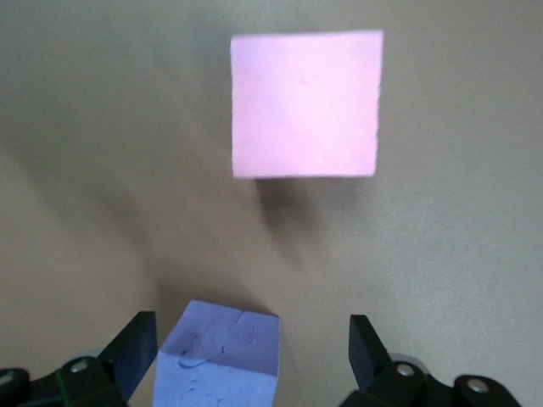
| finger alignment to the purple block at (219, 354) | 2 cm to the left; 2 cm down |
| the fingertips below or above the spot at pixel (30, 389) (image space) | above |
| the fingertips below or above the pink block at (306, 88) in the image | below |
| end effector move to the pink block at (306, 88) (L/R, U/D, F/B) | 2 cm to the right; 11 cm up; 2 cm back |
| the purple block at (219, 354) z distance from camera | 17 cm |
